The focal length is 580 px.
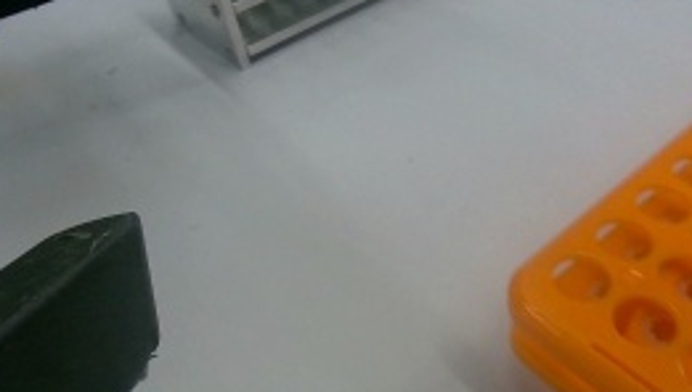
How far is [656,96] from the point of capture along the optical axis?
0.307 meters

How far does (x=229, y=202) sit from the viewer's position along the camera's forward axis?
11.75 inches

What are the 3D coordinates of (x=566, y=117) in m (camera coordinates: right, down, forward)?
(0.119, -0.042, 0.306)

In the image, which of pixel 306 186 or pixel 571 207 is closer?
pixel 571 207

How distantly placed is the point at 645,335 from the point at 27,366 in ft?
0.509

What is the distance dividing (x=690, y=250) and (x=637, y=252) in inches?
0.62

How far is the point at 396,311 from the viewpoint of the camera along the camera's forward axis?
234mm

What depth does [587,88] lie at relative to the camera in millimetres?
320

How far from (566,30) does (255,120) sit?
0.205 meters

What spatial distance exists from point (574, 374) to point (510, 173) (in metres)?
0.130

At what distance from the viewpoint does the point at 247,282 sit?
0.846 feet

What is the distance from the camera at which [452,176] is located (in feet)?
0.941

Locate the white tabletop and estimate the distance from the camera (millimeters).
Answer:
(367, 213), 277 millimeters

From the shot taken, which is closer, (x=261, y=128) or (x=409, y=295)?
(x=409, y=295)

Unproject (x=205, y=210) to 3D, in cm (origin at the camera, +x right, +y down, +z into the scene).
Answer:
(-7.0, 0.8, 29.7)

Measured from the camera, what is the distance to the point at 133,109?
375 mm

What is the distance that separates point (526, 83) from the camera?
1.093 feet

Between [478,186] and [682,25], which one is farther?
[682,25]
